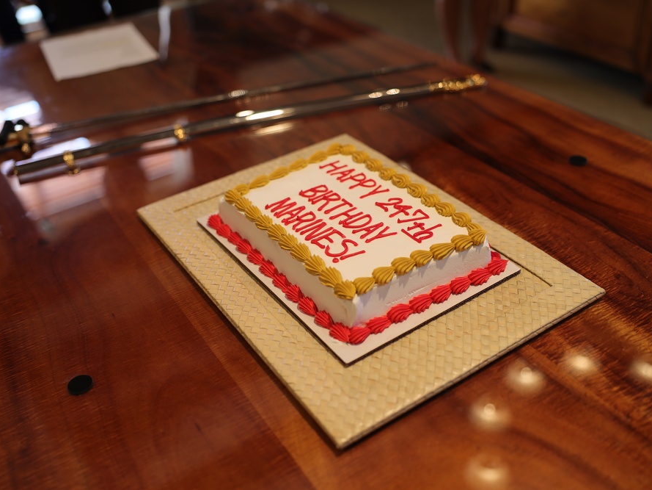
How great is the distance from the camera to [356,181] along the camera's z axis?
0.98 m

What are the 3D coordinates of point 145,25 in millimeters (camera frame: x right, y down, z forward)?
(-559, -679, 1875)

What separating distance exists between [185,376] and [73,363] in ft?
0.53

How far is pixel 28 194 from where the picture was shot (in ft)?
3.88

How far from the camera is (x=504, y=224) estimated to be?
99 cm

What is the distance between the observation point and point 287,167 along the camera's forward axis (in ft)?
3.53

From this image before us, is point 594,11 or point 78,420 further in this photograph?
point 594,11

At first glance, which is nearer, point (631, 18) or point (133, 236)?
point (133, 236)

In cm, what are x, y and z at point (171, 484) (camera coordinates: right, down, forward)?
(-17, 26, 66)

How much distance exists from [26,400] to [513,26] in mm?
2798

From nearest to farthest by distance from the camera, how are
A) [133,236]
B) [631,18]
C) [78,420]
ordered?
[78,420], [133,236], [631,18]

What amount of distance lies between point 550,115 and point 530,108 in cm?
5

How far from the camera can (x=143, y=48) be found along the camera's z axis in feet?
5.68

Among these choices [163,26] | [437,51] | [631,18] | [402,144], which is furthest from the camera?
[437,51]

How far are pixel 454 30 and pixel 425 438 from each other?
2.44 m

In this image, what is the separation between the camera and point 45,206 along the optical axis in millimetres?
1142

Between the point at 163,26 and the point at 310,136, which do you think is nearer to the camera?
the point at 310,136

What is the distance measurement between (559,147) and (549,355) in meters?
0.57

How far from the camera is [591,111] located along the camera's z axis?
2481mm

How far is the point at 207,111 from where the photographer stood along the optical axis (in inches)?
55.7

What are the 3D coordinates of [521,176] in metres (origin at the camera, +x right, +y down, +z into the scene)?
(0.36, -0.13, 1.11)

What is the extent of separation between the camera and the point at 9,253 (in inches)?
40.6

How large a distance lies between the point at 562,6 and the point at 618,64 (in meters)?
0.37
